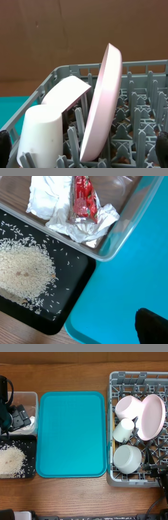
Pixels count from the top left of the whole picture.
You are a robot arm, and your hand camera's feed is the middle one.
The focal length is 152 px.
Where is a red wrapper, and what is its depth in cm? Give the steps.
Pixel: (82, 197)
Opposite edges: (70, 199), (96, 201)
Apparent size = sqrt((96 - 70)^2 + (201 - 199)^2) = 26 px
Actual size: about 4.7 cm
Distance = focal length * actual size / apparent size = 152 * 4.7 / 26 = 27.5 cm
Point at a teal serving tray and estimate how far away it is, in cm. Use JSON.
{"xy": [156, 260], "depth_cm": 31.5}
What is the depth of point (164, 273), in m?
0.317
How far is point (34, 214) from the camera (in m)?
0.292
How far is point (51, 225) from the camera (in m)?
0.267
